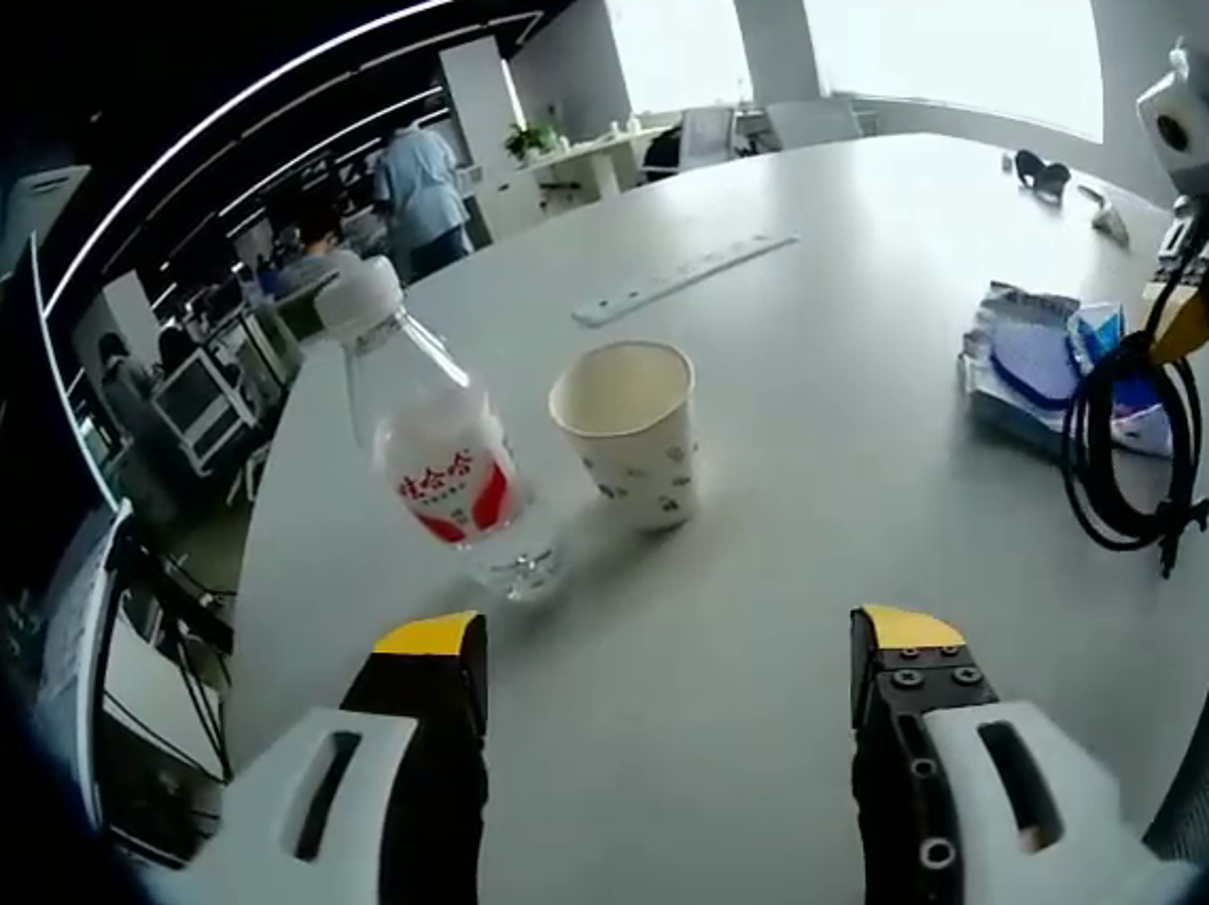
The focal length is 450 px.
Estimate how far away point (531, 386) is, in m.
0.377
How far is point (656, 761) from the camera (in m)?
0.146
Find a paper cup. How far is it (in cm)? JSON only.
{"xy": [622, 399], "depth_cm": 23.1}
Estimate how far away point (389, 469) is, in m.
0.145
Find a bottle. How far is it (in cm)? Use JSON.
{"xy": [425, 420], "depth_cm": 14.5}
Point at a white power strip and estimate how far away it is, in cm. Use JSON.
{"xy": [594, 314], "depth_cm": 45.3}
